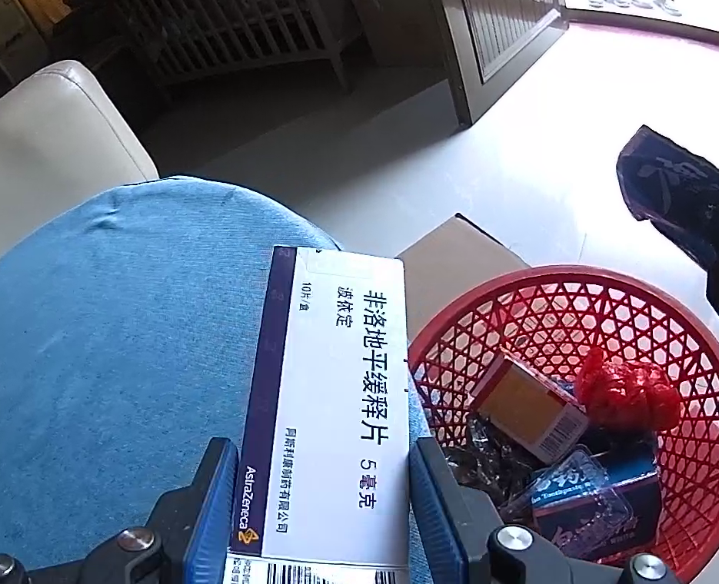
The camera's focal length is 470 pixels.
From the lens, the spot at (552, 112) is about 1.4 m away.
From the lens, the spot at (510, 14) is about 1.4 m away.
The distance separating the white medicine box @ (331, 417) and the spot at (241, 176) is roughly 1.7 m.
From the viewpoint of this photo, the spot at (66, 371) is 0.3 m away.
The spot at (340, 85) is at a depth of 1.9 m.
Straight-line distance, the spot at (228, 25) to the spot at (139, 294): 1.9 m.
